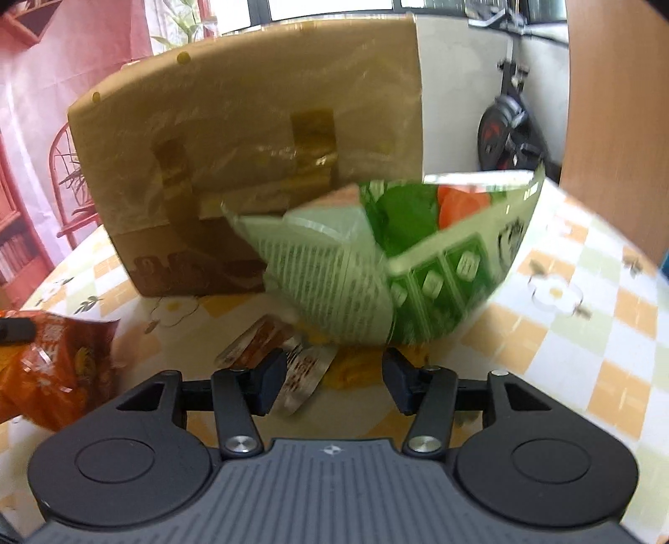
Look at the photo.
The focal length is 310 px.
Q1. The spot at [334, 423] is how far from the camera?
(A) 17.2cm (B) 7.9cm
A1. (A) 17.2cm

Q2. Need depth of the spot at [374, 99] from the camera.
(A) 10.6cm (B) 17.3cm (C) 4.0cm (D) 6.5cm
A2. (B) 17.3cm

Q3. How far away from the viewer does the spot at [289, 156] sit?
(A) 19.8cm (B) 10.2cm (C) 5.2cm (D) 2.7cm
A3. (A) 19.8cm

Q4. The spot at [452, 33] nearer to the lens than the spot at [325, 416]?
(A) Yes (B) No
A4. (B) No

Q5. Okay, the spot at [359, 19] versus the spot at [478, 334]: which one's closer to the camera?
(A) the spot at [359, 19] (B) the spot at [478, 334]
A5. (A) the spot at [359, 19]

